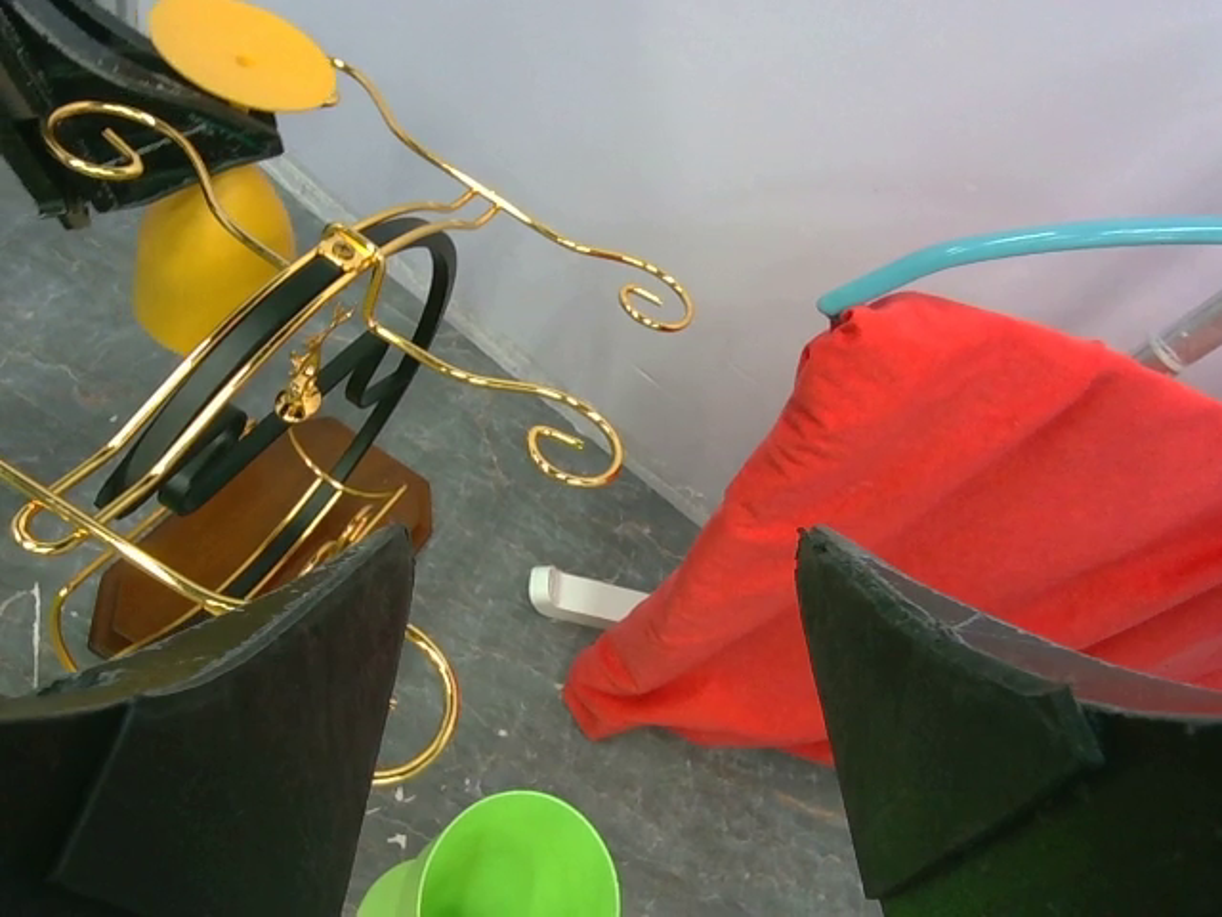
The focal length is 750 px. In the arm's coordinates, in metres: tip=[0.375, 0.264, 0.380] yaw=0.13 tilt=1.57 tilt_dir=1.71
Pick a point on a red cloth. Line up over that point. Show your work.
Red cloth: at (1003, 457)
Spot straight below the gripper: (319, 875)
Gap right in the picture ≈ 0.203 m
Gap up in the picture ≈ 0.120 m
Picture right, in the arm's axes = (cos(yaw), sin(yaw)) = (cos(0.13), sin(0.13)) = (0.992, 0.130)
Picture up, in the arm's axes = (-sin(yaw), cos(yaw)) = (-0.130, 0.992)
Move = gap right × picture right + gap up × picture up = 0.203 × (0.992, 0.130) + 0.120 × (-0.130, 0.992) = (0.186, 0.145) m
Goal = tip + move = (0.375, 0.264) + (0.186, 0.145) = (0.561, 0.409) m
Length of the move = √(0.186² + 0.145²) = 0.236 m
Lined up before moving (within 0.02 m)? 0.236 ≥ 0.02, so no
